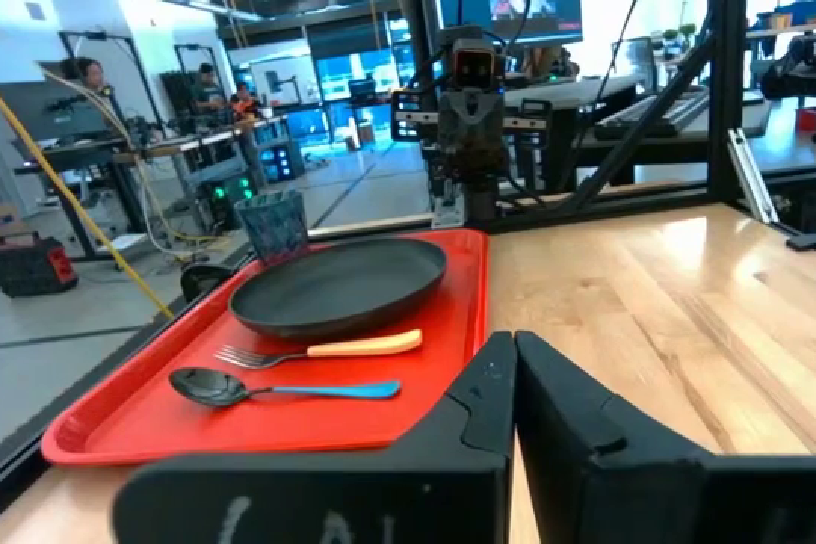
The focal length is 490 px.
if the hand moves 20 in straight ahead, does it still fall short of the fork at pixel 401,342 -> No
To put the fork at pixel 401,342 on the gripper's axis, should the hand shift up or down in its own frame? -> Down
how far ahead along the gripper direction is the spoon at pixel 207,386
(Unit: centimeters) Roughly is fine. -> ~26 cm
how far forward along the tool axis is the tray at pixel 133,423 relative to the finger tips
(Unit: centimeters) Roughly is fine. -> ~26 cm
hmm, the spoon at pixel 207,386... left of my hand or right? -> Left
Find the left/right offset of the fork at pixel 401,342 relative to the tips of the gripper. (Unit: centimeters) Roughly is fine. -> Left: 7 cm
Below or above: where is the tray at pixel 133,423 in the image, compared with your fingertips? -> Below
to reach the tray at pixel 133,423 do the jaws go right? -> No
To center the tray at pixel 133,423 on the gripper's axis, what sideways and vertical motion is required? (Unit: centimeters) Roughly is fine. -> Left: 30 cm, down: 21 cm
